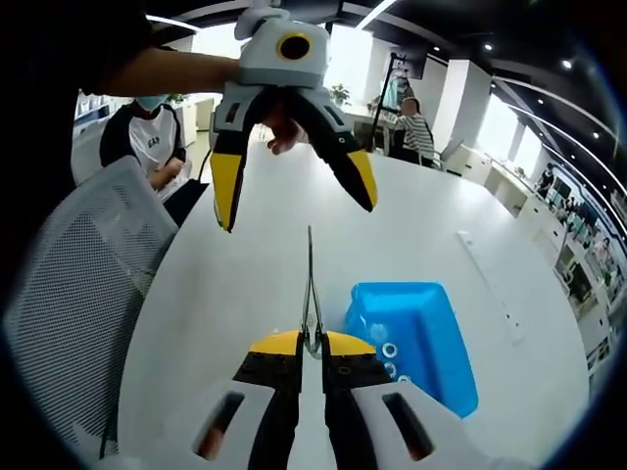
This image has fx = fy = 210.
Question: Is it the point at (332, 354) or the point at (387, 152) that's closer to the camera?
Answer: the point at (332, 354)

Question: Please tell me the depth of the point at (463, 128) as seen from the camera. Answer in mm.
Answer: 2875 mm

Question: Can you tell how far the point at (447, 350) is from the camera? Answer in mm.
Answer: 176 mm

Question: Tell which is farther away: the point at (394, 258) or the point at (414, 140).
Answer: the point at (414, 140)

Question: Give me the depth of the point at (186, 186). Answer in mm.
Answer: 749 mm

